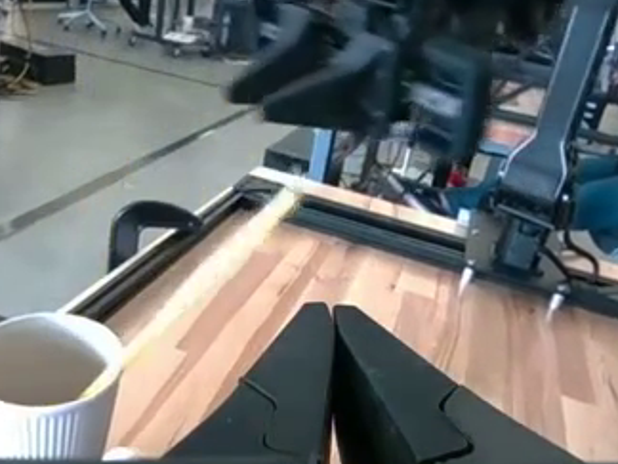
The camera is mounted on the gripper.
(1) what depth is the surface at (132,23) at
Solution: Around 5327 mm
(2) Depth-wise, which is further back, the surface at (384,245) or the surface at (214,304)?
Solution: The surface at (384,245)
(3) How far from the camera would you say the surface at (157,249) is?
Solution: Around 677 mm
